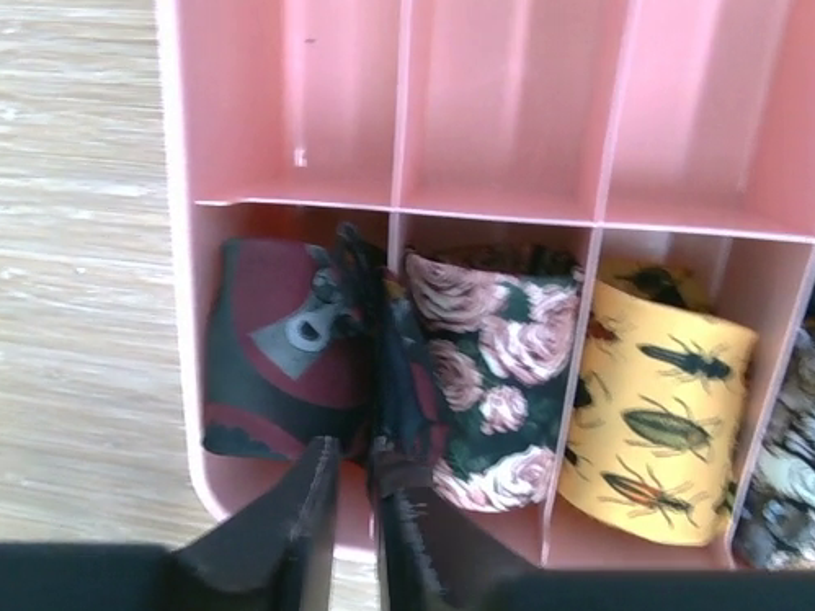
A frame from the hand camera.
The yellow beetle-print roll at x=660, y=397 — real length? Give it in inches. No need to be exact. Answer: 3
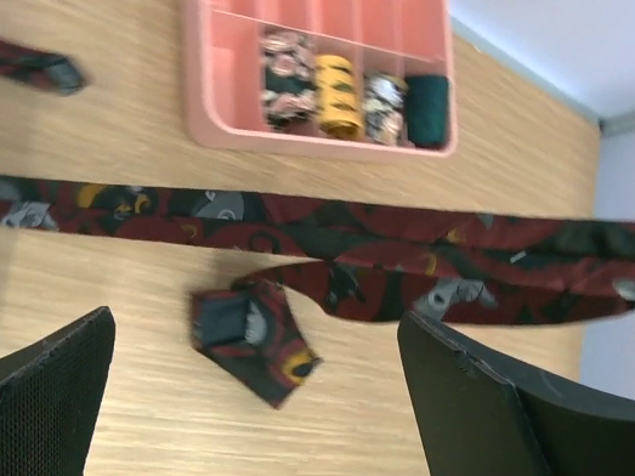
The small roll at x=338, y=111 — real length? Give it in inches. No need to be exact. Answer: 3
